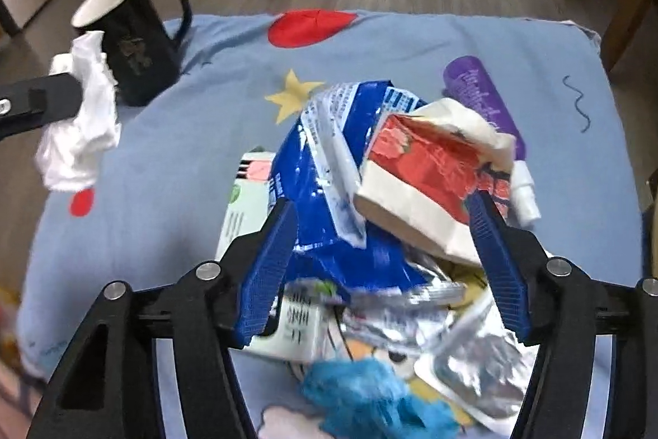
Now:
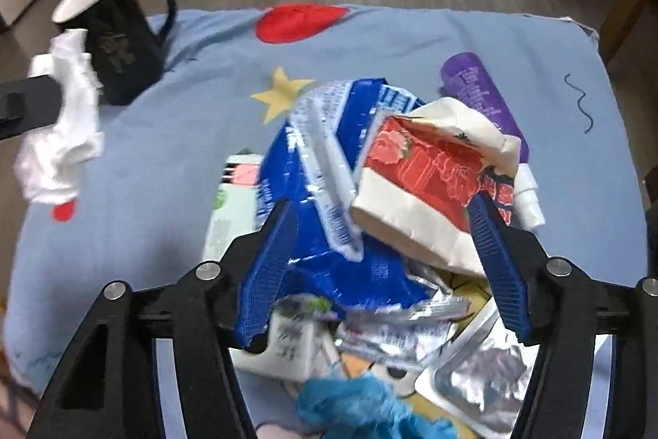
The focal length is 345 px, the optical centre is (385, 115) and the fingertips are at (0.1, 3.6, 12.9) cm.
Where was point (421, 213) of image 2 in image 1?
[420, 204]
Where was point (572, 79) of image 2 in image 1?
[570, 80]
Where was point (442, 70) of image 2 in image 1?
[445, 73]
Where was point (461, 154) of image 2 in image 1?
[459, 151]
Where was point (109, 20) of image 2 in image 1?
[127, 24]
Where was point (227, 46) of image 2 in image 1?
[239, 50]
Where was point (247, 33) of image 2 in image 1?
[258, 38]
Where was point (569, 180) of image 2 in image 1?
[567, 181]
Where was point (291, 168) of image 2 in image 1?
[302, 163]
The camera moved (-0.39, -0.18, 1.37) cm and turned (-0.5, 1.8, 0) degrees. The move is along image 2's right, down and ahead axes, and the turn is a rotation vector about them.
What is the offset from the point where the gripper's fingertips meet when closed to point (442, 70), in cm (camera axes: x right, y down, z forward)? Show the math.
Match in image 1: (445, 73)
Lens distortion: small
Corrected for the turn = (445, 73) rotated by (0.5, -1.8, 0) degrees = (434, 70)
Disparity in x = 434 - 442 = -8 px, too small to triangulate
Depth by eye ≈ 23.5 cm
Right of the camera = (x - centre x) × depth / focal length = (442 - 385) × 23.5 / 345 = 3.9 cm
Down from the camera = (y - centre y) × depth / focal length = (70 - 115) × 23.5 / 345 = -3.1 cm
From the fingertips = (right, down, depth) - fingertips = (3.9, -3.1, 23.5) - (0.1, 3.6, 12.9) = (3.8, -6.7, 10.6) cm
Would the fingertips close on that exact spot? no
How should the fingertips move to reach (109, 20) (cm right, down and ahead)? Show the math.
Match in image 1: (127, 24)
Lens distortion: too large to triangulate
Depth by eye ≈ 20.9 cm
Right of the camera ≈ -22.8 cm
Down from the camera ≈ -7.9 cm
From the fingertips = (right, down, depth) - fingertips = (-22.8, -7.9, 20.9) - (0.1, 3.6, 12.9) = (-22.9, -11.5, 8.0) cm
Would the fingertips close on that exact spot? no
